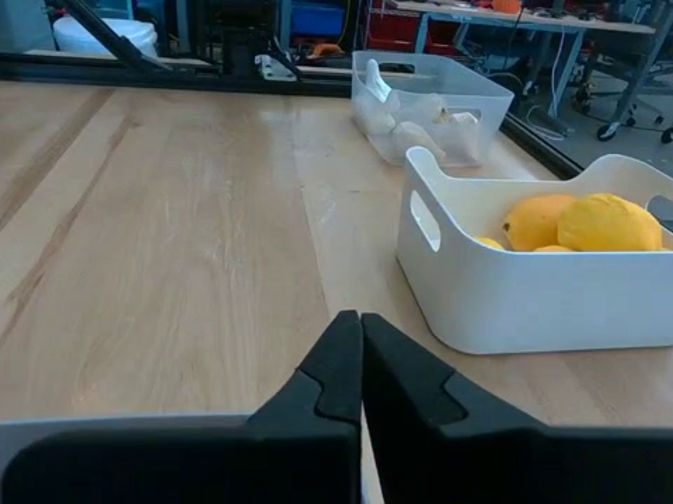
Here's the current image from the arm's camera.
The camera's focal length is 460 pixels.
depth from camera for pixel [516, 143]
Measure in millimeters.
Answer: 611
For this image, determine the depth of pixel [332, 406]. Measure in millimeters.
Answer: 63
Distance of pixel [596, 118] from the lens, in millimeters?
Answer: 3834
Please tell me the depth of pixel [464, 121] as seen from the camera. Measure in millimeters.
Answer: 483
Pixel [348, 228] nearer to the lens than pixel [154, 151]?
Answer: Yes
